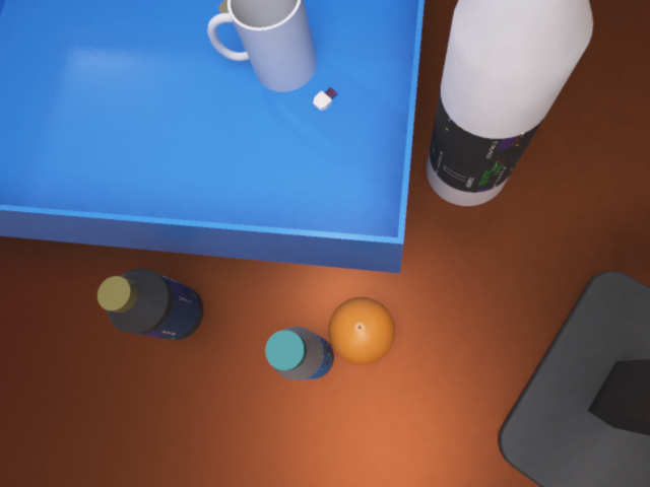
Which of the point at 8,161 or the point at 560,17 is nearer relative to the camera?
the point at 560,17

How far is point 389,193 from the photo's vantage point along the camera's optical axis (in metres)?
0.536

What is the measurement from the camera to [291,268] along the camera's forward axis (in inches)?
20.89

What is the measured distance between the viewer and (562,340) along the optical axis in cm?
46.5

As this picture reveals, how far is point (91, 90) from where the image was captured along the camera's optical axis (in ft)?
2.059

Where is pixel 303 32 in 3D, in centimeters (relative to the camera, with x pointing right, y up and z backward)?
(-2.4, 22.9, -51.9)

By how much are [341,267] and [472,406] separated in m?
0.192

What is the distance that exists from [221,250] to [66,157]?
264mm

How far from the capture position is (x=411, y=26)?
591mm

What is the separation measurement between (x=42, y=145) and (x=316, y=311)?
0.420m

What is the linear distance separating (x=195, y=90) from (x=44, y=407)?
1.344 feet

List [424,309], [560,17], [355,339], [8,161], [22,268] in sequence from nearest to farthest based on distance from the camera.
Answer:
1. [560,17]
2. [355,339]
3. [424,309]
4. [22,268]
5. [8,161]

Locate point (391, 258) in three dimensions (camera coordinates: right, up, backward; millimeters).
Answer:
(63, -14, -452)

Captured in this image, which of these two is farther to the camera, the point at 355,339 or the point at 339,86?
the point at 339,86

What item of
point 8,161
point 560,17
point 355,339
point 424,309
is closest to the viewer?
point 560,17

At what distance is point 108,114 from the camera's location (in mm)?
614

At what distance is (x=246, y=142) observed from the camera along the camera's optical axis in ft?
1.894

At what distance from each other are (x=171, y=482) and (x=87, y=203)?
336 mm

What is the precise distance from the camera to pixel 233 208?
556mm

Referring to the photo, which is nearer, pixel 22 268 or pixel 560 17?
pixel 560 17

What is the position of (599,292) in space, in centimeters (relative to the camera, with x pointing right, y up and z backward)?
(27.2, -4.9, -47.3)

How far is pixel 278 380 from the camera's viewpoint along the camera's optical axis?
500 millimetres

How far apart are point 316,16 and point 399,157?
0.226 metres
